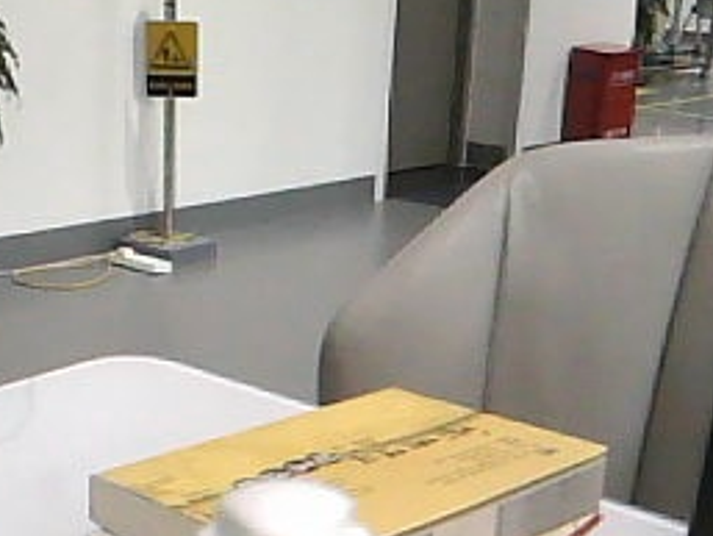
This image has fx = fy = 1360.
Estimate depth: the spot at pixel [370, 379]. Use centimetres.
107.7 centimetres.
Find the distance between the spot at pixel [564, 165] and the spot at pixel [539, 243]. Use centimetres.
6.7 centimetres.
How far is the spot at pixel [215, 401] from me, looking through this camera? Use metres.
0.919 metres.
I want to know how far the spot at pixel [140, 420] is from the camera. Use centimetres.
87.6 centimetres.
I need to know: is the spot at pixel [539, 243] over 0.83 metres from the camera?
Yes.
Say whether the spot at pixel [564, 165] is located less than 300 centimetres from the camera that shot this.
Yes.
